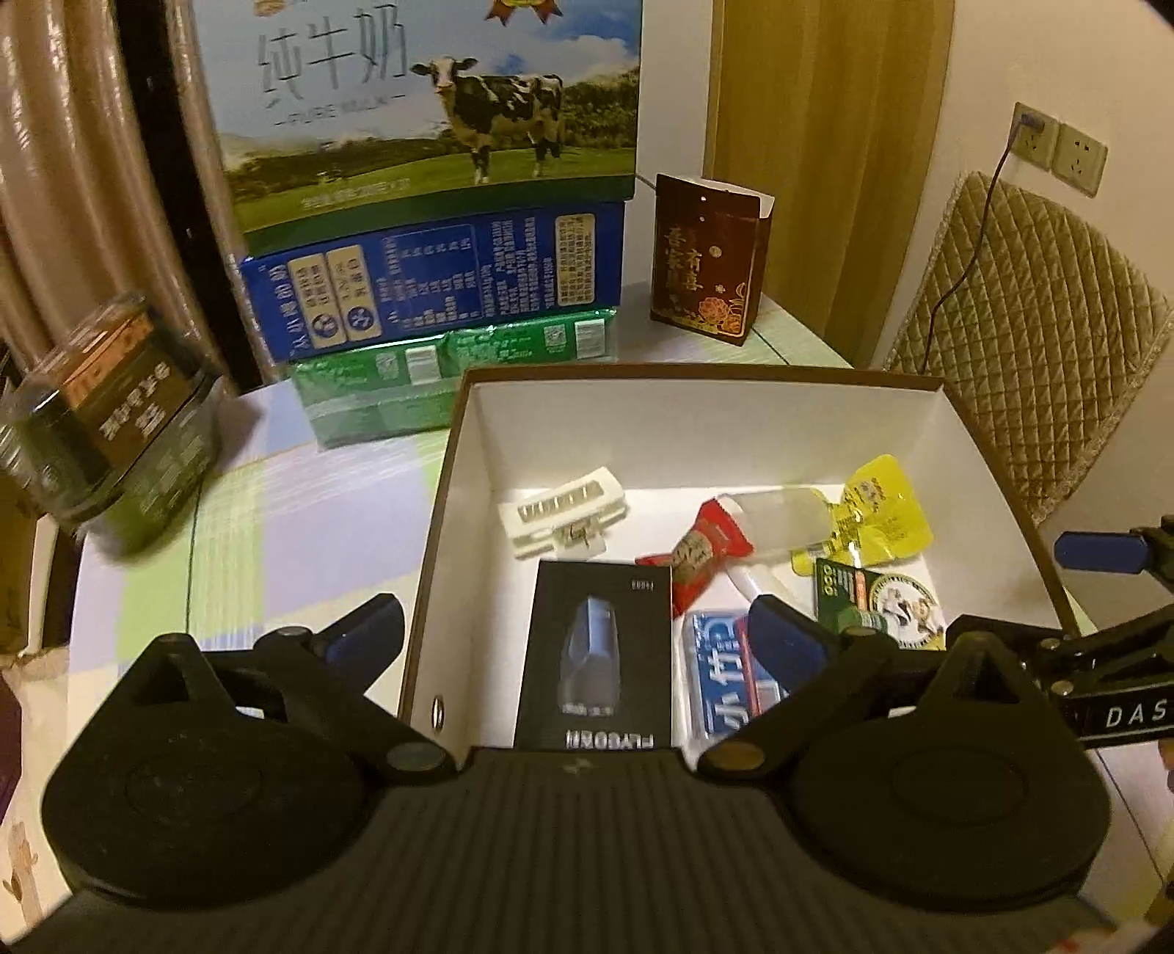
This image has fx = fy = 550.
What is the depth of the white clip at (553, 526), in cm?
39.4
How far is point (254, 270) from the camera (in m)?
0.341
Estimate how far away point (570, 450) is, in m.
0.383
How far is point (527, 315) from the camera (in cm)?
41.6
